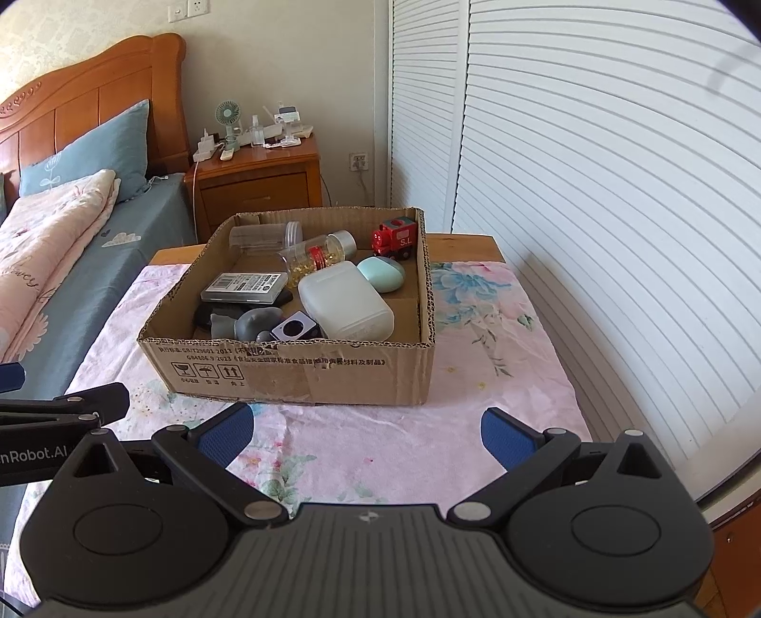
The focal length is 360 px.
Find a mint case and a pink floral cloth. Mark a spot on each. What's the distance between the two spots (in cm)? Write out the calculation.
Mint case: pixel (381, 274), depth ~ 38.6 cm
Pink floral cloth: pixel (500, 342), depth ~ 35.3 cm
Gap across the image ~ 14.4 cm
Depth gap = 38.6 - 35.3 = 3.3 cm
Straight-line distance = sqrt(gap across the image**2 + depth gap**2) = sqrt(14.4**2 + 3.3**2) = 14.8 cm
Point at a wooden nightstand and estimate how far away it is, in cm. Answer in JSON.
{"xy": [259, 183], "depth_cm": 109.9}
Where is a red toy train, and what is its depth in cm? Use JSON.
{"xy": [397, 239], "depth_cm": 42.1}
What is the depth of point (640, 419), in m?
0.347
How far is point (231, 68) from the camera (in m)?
1.071
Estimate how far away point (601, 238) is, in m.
0.386
